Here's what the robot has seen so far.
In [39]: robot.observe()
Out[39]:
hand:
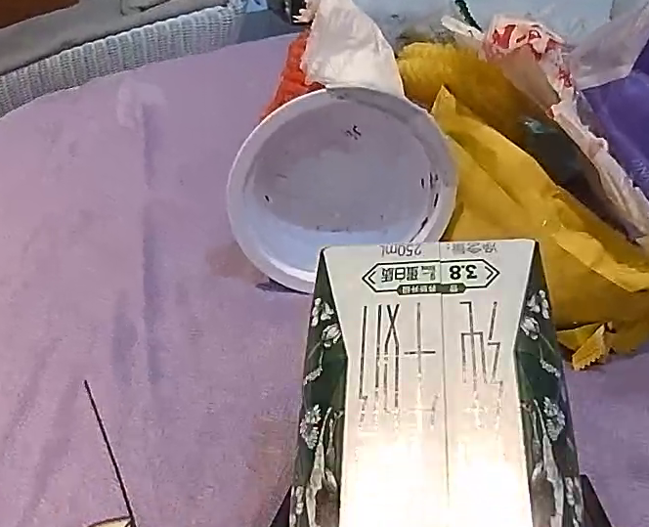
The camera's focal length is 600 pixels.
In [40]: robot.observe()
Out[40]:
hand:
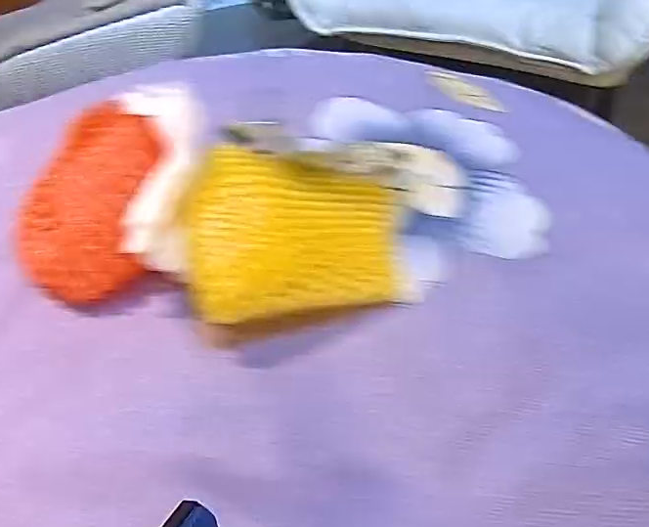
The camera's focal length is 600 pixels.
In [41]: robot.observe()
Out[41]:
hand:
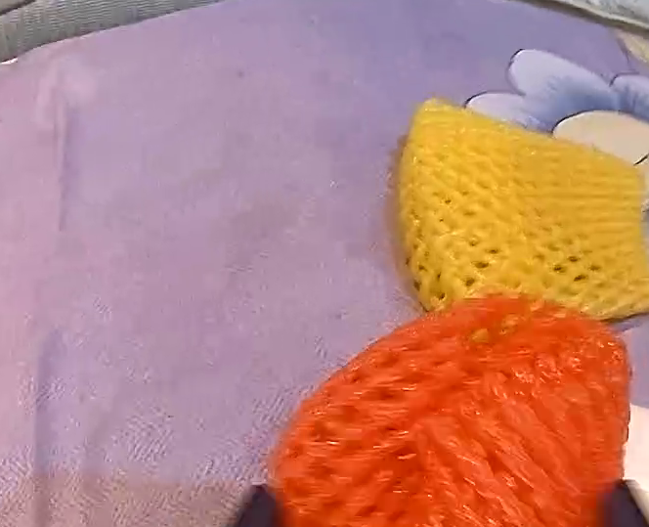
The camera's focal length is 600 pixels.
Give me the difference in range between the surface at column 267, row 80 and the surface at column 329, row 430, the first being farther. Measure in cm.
The gap is 13.4 centimeters.
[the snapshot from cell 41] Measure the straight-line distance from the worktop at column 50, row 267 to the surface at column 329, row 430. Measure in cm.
Approximately 13.0 centimeters.
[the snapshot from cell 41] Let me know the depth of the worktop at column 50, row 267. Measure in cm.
20.0 centimeters from the camera.
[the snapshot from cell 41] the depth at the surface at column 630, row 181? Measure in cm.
I'd estimate 19.7 centimeters.
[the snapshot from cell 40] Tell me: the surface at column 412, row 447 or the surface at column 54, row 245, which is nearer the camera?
The surface at column 412, row 447.
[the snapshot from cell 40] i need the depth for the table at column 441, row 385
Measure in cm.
20.2 centimeters or so.
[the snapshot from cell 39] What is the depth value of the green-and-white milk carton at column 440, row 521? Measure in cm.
Maybe 8.6 centimeters.
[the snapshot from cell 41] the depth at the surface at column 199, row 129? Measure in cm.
Somewhere near 24.0 centimeters.
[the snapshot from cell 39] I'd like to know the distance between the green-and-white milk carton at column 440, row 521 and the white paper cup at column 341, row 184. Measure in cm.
Approximately 19.7 centimeters.
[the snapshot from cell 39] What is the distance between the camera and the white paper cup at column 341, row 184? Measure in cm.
26.8 centimeters or so.
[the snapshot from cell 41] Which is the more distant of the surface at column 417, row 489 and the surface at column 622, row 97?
The surface at column 622, row 97, it's more distant.
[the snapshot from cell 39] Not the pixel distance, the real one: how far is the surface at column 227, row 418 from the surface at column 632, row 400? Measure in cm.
Just about 14.7 centimeters.
